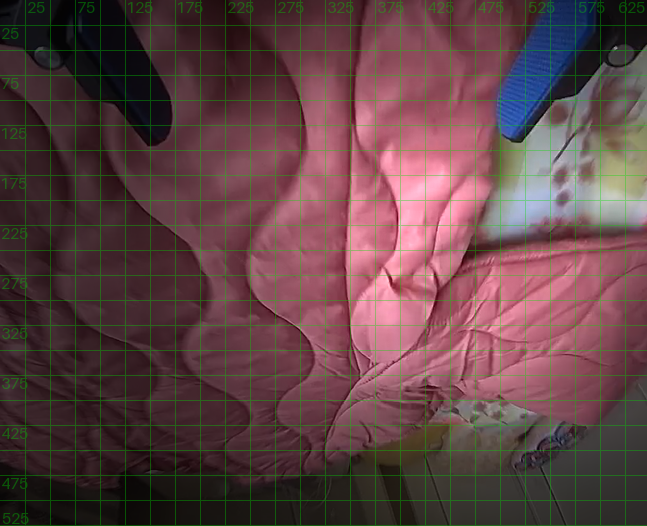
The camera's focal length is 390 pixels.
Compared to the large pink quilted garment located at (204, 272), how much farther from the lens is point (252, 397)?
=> The camera's distance to point (252, 397) is greater than its distance to the large pink quilted garment located at (204, 272) by 72 mm.
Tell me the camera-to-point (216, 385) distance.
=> The range from the camera to point (216, 385) is 223 mm.
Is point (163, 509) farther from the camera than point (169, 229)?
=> Yes.
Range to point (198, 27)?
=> The estimated depth of point (198, 27) from the camera is 101 mm.
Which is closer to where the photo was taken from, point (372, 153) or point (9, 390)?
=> Between point (372, 153) and point (9, 390), the one closer to the camera is point (372, 153).
